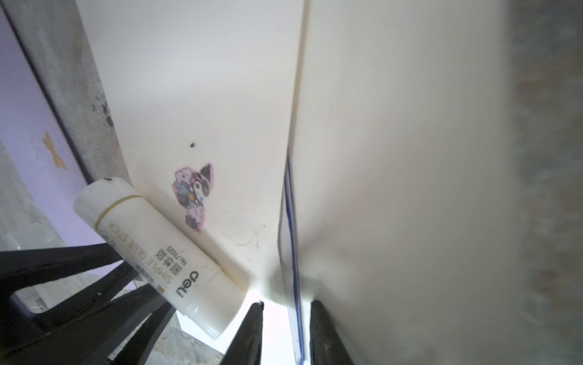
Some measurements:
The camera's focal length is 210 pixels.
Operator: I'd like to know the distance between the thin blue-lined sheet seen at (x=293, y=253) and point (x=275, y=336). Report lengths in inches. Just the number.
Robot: 2
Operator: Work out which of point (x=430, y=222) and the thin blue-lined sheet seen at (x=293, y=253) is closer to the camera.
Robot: point (x=430, y=222)
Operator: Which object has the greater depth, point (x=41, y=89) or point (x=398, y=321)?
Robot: point (x=41, y=89)
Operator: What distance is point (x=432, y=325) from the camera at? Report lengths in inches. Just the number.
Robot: 3
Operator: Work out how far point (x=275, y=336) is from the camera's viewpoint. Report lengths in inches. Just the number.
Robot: 4
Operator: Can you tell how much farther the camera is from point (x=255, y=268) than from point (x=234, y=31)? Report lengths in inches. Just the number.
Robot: 1
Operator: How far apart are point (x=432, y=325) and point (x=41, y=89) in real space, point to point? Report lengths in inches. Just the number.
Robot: 9
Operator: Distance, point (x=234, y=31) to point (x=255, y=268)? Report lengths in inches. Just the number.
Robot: 4
